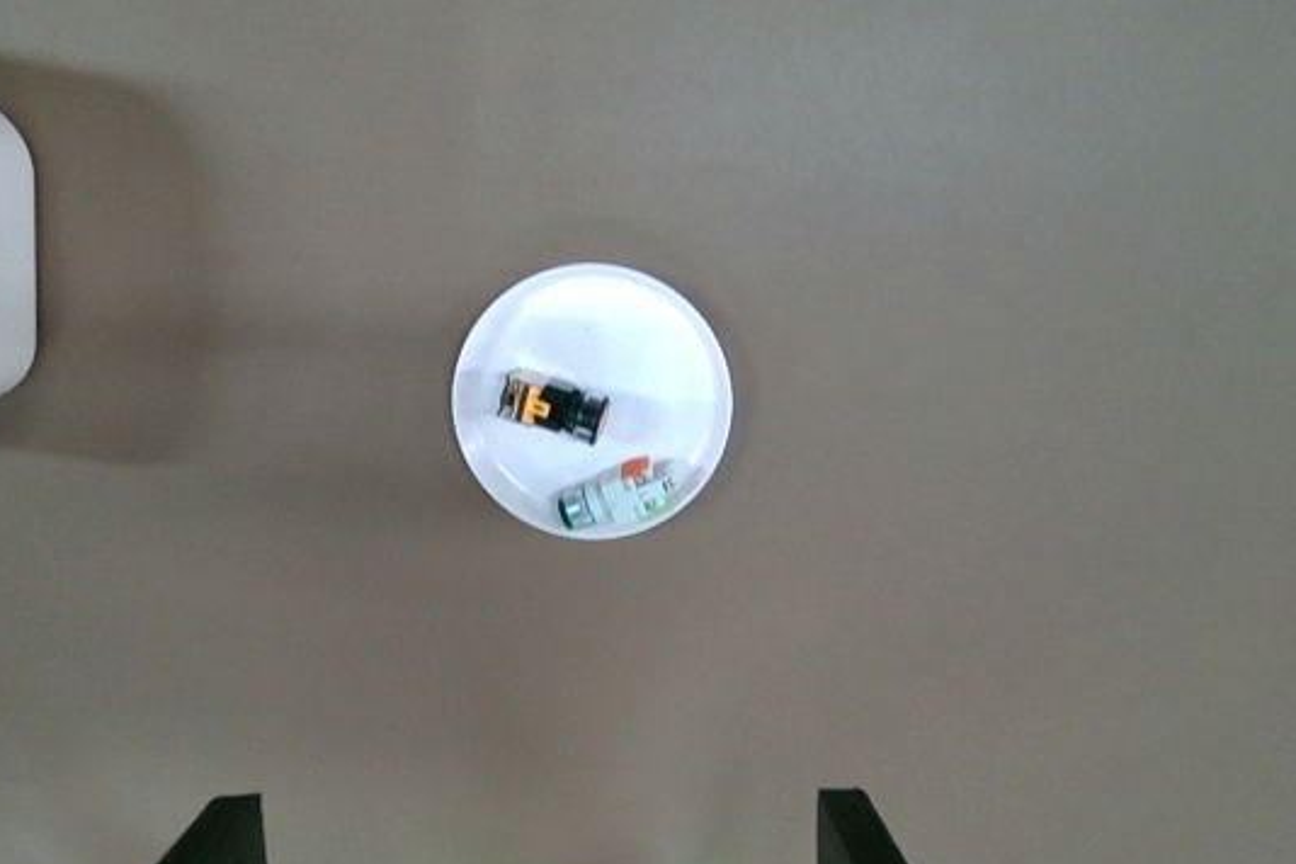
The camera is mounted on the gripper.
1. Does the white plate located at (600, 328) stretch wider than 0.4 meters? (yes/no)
no
